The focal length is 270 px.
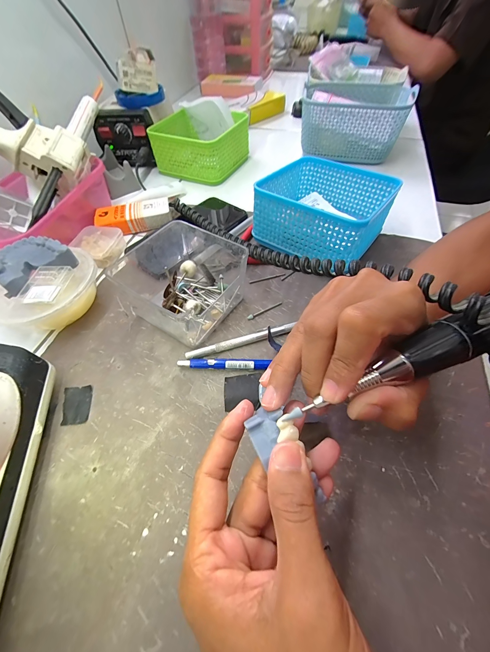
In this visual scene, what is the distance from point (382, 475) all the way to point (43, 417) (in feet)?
0.826

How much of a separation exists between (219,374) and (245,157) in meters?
0.425

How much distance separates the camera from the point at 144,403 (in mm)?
226

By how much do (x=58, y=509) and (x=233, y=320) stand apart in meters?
0.198

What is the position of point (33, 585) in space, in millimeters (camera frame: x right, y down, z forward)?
(-129, 158, 162)

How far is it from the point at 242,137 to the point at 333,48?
11.15 inches

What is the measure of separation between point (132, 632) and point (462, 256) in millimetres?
375

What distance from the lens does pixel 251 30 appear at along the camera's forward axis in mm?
715

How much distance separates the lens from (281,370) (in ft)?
0.495

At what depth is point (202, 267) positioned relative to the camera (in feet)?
0.912

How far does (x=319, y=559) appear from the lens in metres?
0.102

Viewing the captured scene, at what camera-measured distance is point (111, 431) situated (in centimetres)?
21.3

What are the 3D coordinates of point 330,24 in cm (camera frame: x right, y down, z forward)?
(36.0, -127.8, 112.6)

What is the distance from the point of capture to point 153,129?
1.351 ft

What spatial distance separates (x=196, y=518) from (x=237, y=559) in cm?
2.6

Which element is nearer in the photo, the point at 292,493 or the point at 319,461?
the point at 292,493

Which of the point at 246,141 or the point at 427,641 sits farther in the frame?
the point at 246,141

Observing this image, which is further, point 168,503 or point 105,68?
point 105,68

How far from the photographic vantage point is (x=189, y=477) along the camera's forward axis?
0.193 metres

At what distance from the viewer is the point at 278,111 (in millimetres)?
621

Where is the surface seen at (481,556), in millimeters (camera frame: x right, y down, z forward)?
(144, 141, 162)

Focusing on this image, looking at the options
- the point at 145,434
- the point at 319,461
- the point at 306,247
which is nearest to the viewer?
the point at 319,461

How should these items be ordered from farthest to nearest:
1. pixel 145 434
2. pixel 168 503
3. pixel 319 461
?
1. pixel 145 434
2. pixel 168 503
3. pixel 319 461
